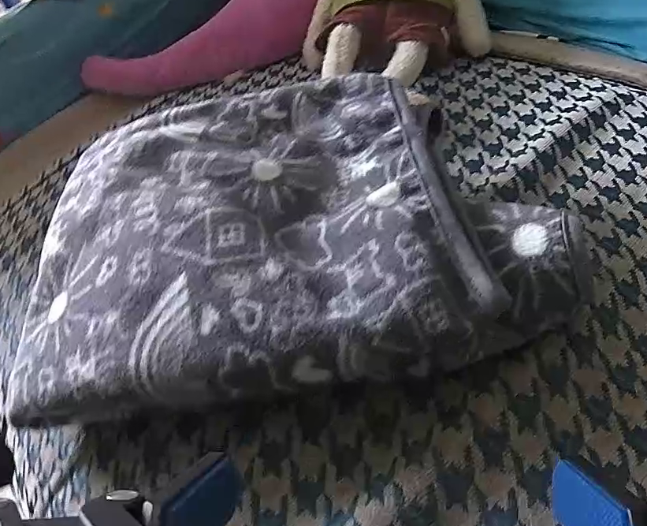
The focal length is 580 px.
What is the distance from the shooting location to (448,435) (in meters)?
0.233

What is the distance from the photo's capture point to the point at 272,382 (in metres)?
0.234

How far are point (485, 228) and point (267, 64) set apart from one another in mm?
412

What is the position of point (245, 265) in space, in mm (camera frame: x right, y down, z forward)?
(-34, 1, 259)

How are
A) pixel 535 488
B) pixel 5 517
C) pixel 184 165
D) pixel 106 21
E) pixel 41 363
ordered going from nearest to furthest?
1. pixel 5 517
2. pixel 535 488
3. pixel 41 363
4. pixel 184 165
5. pixel 106 21

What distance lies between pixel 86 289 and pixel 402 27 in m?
0.331

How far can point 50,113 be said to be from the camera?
22.38 inches

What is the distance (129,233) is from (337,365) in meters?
0.133

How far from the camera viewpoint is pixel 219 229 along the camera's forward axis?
27.9 centimetres

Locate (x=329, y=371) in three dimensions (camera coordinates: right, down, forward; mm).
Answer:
(2, 43, 230)

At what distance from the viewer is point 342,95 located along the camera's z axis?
1.127 ft

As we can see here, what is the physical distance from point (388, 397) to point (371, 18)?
34.6 cm

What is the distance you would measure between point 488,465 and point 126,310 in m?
0.174

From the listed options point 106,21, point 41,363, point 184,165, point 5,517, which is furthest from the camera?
point 106,21

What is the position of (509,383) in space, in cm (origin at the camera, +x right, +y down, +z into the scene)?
(8.0, 5.2, 24.3)

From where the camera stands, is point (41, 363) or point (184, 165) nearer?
point (41, 363)

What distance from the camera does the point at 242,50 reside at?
57.5 cm

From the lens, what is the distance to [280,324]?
0.236 metres

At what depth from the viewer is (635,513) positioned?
0.263 ft

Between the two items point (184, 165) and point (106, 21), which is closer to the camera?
point (184, 165)

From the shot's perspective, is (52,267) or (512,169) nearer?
(52,267)

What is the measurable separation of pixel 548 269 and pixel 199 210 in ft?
0.548

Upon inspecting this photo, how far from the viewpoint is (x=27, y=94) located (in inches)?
21.30
